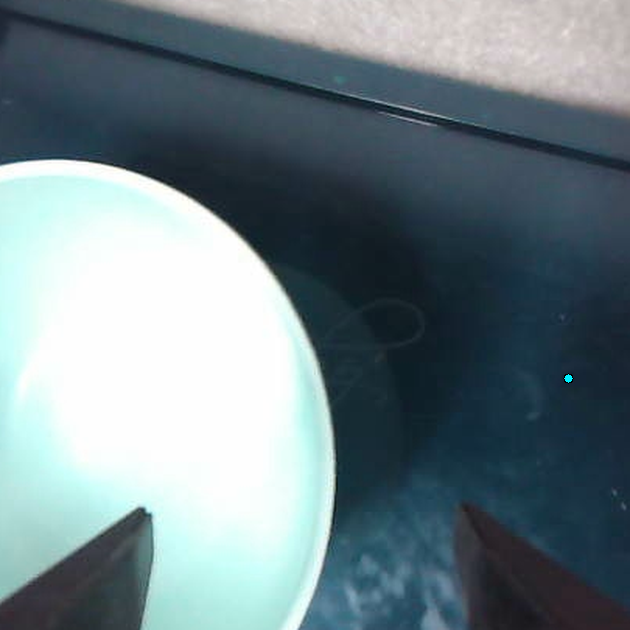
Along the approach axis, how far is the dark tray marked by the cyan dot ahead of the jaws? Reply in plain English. The forward distance from the fingertips along the tool axis to the dark tray marked by the cyan dot is 5.4 centimetres.
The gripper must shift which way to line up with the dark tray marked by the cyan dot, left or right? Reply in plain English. In the photo, the dark tray marked by the cyan dot is found to the right of the gripper.
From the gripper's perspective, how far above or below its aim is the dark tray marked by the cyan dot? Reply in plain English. The gripper's vertical error to the dark tray marked by the cyan dot, expressed in its own frame, is 0.6 centimetres up.
